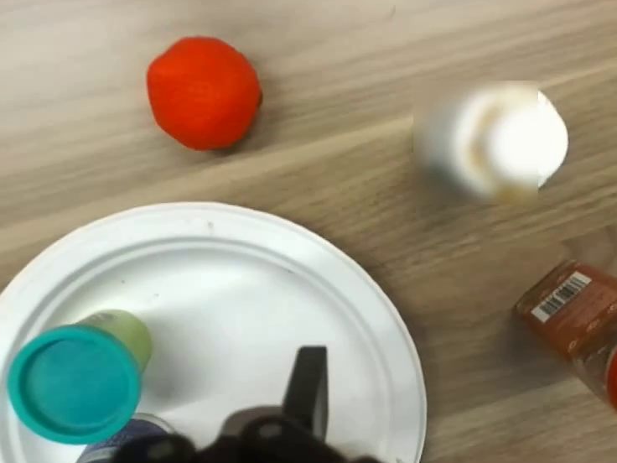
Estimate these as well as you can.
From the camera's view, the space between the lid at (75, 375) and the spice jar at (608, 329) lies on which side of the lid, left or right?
right

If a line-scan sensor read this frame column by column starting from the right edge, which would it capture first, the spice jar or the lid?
the spice jar

